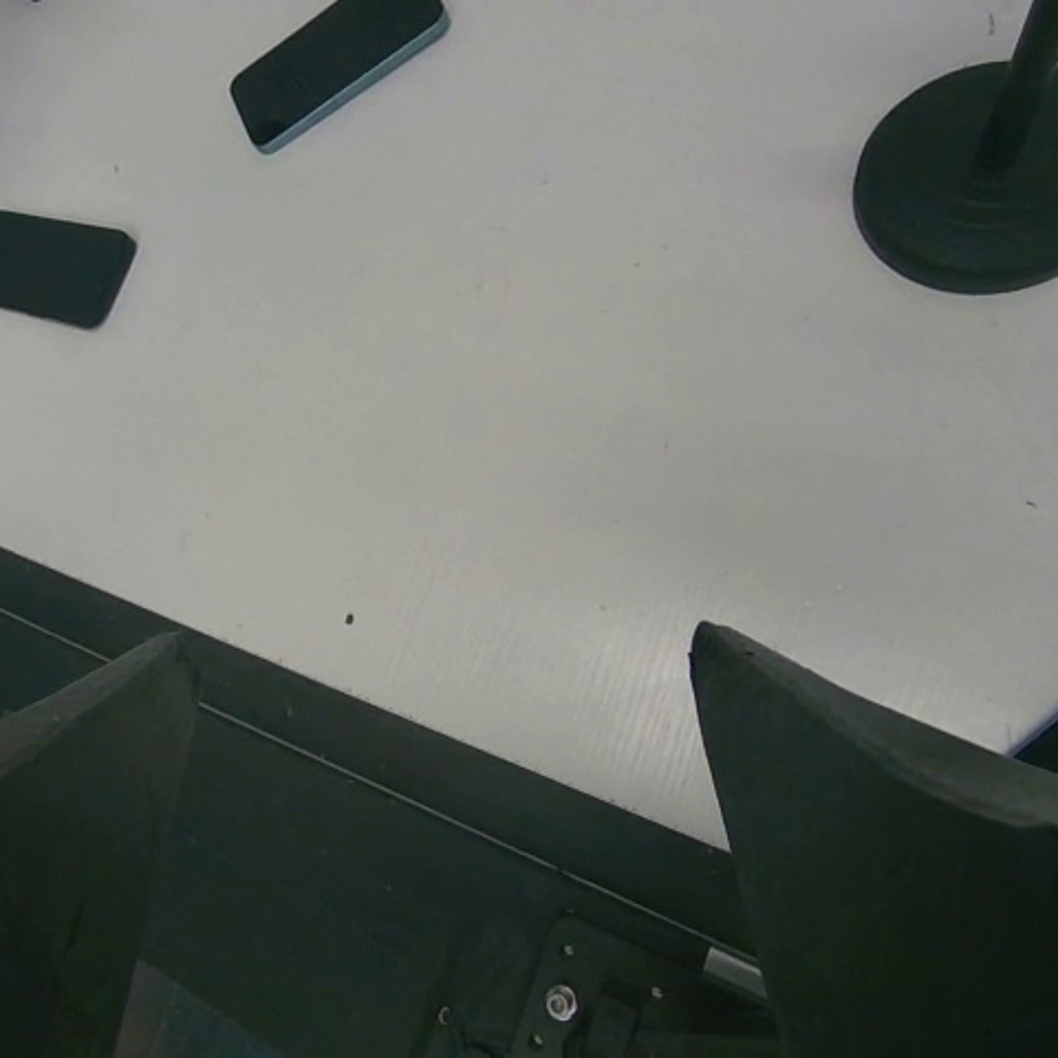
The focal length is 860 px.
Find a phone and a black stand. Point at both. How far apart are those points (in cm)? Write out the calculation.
Phone: pixel (38, 265), depth ≈ 59.2 cm
Black stand: pixel (999, 175), depth ≈ 37.6 cm
Difference in the image plane ≈ 53.0 cm
Depth difference = 59.2 - 37.6 = 21.6 cm
Straight-line distance = √(difference in the image plane² + depth difference²) = √(53.0² + 21.6²) = 57.2 cm
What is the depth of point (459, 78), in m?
0.51
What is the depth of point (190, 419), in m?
0.52
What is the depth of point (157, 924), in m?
0.44
